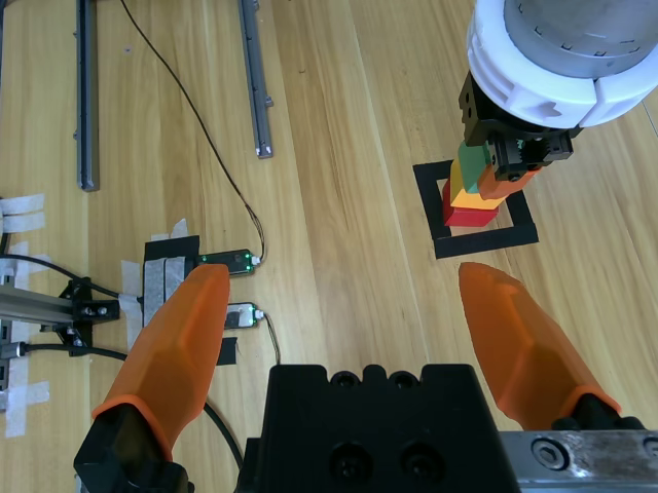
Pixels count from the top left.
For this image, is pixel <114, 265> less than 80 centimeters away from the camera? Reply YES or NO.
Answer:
YES.
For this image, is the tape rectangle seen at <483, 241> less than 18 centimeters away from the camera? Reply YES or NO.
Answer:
NO.
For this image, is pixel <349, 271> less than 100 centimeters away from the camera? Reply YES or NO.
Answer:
YES.
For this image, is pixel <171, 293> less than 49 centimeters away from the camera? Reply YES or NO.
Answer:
YES.
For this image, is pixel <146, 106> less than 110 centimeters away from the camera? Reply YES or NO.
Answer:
YES.
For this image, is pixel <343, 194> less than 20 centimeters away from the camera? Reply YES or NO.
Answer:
NO.
